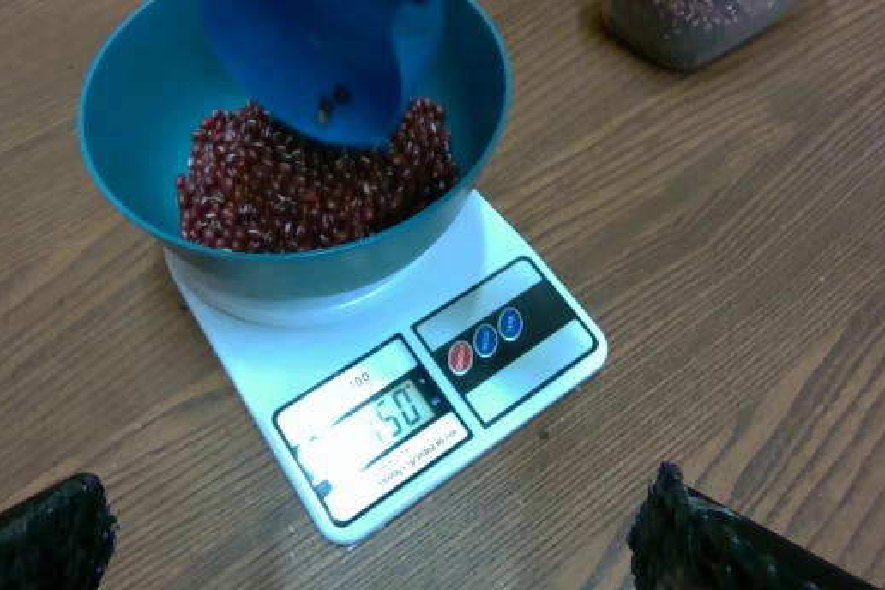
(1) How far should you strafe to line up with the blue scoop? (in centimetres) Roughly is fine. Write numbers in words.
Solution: two centimetres left
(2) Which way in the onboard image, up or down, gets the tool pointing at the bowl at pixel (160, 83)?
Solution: up
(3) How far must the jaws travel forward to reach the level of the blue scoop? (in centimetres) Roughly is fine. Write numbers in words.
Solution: sixteen centimetres
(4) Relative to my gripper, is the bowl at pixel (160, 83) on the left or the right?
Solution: left
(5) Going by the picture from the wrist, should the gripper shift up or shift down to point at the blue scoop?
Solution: up
